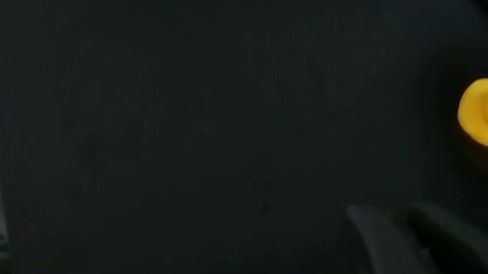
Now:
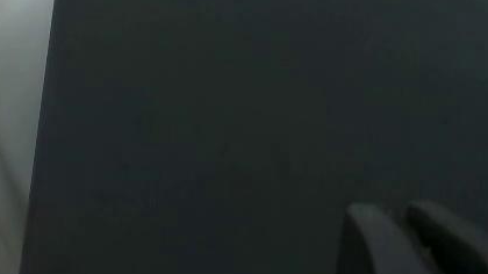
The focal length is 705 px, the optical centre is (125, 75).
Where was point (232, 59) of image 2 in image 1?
[159, 74]
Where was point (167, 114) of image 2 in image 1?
[113, 142]
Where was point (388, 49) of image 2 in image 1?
[289, 45]
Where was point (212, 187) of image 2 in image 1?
[165, 212]
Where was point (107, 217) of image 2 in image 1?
[84, 256]
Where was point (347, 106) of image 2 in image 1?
[263, 111]
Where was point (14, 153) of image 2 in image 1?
out of view
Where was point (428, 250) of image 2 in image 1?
on the gripper
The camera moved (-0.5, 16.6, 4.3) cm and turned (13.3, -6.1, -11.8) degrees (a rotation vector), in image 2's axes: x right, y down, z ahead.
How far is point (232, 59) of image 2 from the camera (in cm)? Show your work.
Match in image 1: (159, 74)
Lens distortion: small
Corrected for the turn = (159, 74) rotated by (-13.3, 6.1, 11.8) degrees = (219, 256)
Parallax in y = 256 - 59 = 197 px
Pixels from centre = 256 - 75 = 181 px
Depth = (focal length · move down - pixels from centre · move ahead) / parallax = (705 · 16.6 - 181 · 4.3) / 197 = (11703 - 778.3) / 197 = 10924.7 / 197 = 55.5 cm
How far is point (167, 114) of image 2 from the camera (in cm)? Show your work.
Match in image 1: (113, 142)
Lens distortion: small
Corrected for the turn = (113, 142) rotated by (-13.3, 6.1, 11.8) degrees = (158, 317)
Parallax in y = 317 - 114 = 203 px
Pixels from centre = 317 - 75 = 242 px
Depth = (focal length · move down - pixels from centre · move ahead) / parallax = (705 · 16.6 - 242 · 4.3) / 203 = (11703 - 1040.6) / 203 = 10662.4 / 203 = 52.5 cm
